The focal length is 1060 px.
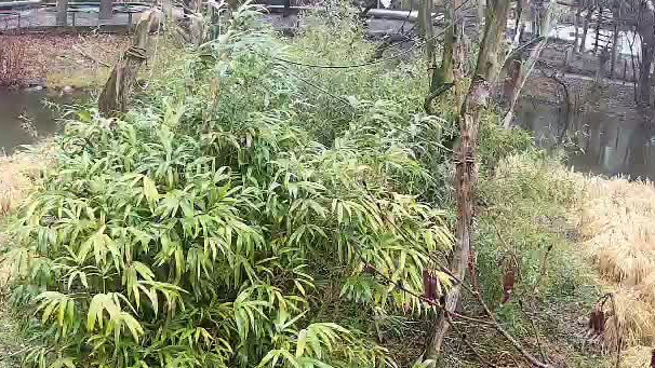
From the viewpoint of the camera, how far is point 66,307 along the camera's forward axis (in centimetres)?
547

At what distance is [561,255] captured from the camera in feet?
29.1

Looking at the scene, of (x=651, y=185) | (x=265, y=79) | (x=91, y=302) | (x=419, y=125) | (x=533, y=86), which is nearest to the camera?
(x=91, y=302)

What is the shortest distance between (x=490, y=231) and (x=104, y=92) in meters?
4.57

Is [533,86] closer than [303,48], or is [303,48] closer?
[303,48]

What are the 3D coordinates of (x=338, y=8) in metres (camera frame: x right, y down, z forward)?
(0.12, -1.86, 11.36)

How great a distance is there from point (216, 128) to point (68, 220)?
3.37 ft

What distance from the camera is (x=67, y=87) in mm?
18389

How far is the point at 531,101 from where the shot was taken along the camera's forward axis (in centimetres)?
1815

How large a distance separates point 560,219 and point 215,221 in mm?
5317

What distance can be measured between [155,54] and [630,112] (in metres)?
10.1

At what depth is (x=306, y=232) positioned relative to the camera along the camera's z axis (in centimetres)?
611

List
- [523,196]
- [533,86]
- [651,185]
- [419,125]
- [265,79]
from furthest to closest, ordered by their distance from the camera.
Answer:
[533,86] > [651,185] > [523,196] > [419,125] > [265,79]

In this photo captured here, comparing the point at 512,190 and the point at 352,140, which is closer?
the point at 352,140

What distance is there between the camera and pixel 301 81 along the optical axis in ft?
24.8

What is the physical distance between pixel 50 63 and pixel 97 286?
14.4 m

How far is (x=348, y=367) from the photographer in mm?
6092

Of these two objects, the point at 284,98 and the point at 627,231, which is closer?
the point at 284,98

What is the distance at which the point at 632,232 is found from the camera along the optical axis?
1007cm

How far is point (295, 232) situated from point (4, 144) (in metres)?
9.87

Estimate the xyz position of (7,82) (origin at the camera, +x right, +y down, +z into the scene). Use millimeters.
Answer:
(-5573, -1762, 18467)

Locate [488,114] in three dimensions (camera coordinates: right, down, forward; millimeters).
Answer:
(1366, -586, 9122)

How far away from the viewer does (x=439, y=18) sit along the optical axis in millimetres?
13074
